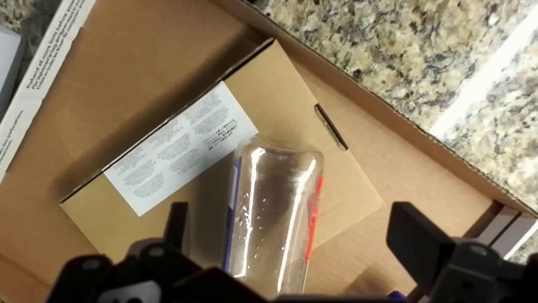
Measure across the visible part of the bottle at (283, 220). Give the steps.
Physical size: about 6.2 cm
Edge pixels: (229, 211), (314, 226)
Size in the image = sqrt((314 - 229)^2 + (226 - 211)^2) = 86 px
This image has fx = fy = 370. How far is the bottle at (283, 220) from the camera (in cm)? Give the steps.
Distance = focal length * physical size / size in the image = 370 * 6.2 / 86 = 26.7 cm
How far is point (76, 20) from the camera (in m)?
0.298
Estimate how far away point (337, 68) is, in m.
0.270
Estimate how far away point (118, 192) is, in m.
0.317
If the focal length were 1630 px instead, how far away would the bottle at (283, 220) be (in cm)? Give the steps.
Distance = focal length * physical size / size in the image = 1630 * 6.2 / 86 = 117.5 cm
